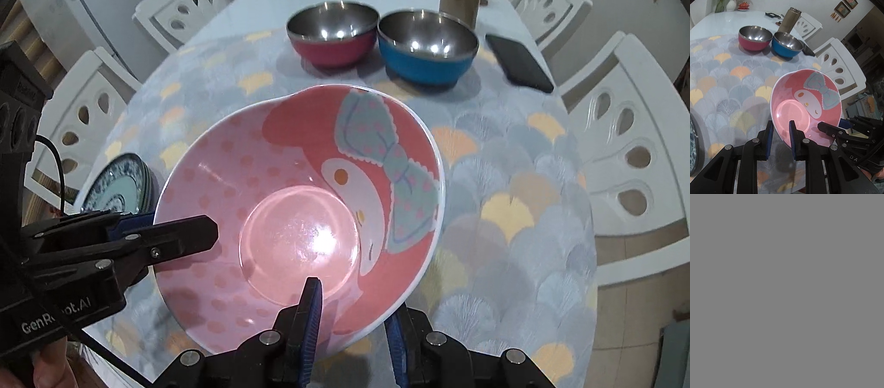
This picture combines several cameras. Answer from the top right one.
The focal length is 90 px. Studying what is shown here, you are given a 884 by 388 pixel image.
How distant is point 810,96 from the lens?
190 mm

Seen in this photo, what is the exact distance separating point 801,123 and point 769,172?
0.434 ft

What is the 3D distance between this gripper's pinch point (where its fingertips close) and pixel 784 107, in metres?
0.052

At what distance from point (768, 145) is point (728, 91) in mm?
174

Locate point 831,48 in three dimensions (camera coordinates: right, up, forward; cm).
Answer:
(27.4, 29.9, 45.8)

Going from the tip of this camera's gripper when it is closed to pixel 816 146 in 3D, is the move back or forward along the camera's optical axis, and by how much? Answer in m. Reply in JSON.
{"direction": "back", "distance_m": 0.060}

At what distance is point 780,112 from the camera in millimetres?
170

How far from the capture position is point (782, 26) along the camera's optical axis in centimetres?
37.4

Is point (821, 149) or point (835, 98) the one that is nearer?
point (821, 149)

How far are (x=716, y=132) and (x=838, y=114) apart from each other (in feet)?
0.814

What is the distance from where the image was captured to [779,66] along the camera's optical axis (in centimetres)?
28.9

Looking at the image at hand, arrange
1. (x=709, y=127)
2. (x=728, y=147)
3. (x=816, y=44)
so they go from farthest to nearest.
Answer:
(x=816, y=44) → (x=709, y=127) → (x=728, y=147)

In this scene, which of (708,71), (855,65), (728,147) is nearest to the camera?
(728,147)

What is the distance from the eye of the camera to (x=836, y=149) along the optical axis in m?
0.064

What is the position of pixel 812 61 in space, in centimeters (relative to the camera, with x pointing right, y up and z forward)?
(12.2, 16.9, 40.2)

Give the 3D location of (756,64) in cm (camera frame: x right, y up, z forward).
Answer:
(-9.1, 9.8, 25.3)

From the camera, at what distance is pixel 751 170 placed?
42 mm

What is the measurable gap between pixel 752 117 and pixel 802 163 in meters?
0.168

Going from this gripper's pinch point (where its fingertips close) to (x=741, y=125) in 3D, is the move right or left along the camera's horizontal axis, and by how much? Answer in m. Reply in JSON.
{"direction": "left", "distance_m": 0.087}

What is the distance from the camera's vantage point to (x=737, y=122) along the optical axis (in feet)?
0.549

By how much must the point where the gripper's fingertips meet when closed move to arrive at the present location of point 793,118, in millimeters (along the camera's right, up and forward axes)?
(21, -3, 50)

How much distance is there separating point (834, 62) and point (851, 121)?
0.427 m

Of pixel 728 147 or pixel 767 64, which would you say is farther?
pixel 767 64

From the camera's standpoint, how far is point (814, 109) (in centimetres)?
19.3

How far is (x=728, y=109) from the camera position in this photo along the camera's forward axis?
0.169 meters

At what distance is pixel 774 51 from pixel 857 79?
407 millimetres
